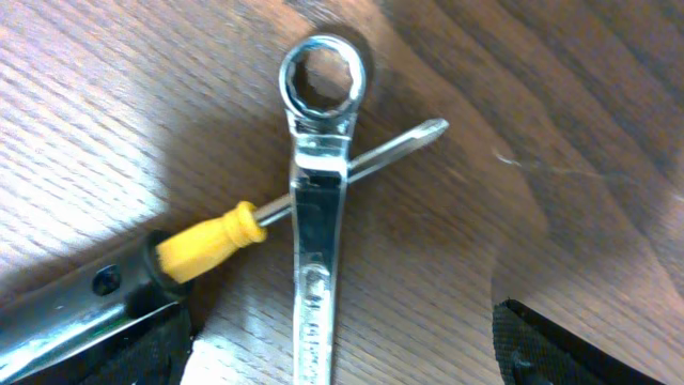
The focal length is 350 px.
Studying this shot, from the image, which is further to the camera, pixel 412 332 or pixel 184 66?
pixel 412 332

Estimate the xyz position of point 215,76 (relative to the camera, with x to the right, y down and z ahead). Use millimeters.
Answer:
(-32, -29, 85)

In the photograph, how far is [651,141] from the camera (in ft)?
0.308

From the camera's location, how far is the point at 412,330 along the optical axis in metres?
0.107

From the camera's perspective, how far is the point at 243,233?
0.089 m

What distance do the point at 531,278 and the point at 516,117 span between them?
49 millimetres

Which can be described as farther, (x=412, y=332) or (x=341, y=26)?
(x=412, y=332)

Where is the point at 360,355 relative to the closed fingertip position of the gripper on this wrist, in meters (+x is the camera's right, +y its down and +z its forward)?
(0.006, 0.017, 0.013)

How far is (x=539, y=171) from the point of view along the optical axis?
0.095 meters

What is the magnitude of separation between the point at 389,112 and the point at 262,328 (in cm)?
7.2

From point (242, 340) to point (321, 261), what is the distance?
41mm

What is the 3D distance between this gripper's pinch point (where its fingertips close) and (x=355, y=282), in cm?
1.1

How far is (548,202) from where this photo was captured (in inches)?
3.83

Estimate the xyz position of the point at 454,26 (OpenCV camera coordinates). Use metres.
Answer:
(0.027, -0.041, 0.084)

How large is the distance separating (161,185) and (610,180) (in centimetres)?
12.3

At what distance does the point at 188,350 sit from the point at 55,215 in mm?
51

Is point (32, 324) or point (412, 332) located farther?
point (412, 332)

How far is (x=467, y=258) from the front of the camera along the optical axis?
0.331ft

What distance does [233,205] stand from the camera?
0.093m

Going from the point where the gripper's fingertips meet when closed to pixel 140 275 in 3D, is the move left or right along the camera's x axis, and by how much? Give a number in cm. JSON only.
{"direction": "left", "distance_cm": 4.8}

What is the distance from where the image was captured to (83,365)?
6.2cm

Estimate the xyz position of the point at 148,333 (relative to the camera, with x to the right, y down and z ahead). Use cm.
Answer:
(-4.4, 3.2, 7.8)

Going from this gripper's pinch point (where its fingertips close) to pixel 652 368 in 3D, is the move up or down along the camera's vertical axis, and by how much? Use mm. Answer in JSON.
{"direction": "down", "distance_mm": 24}

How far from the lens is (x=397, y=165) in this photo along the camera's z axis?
9.3cm

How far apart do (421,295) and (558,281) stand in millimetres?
42
